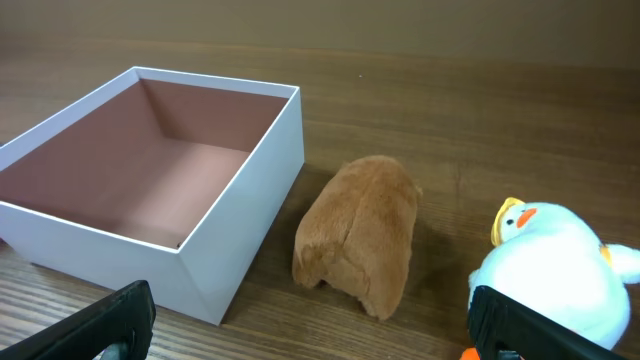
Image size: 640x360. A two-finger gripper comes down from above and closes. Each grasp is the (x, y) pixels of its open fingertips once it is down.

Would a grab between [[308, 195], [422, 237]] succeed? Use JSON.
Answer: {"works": true}

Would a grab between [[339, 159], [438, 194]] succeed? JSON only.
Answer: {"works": false, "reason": "slips"}

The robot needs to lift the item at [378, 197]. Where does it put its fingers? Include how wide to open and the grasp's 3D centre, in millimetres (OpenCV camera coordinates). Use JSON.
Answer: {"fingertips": [[319, 191], [418, 246]], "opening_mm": 80, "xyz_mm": [33, 26, 222]}

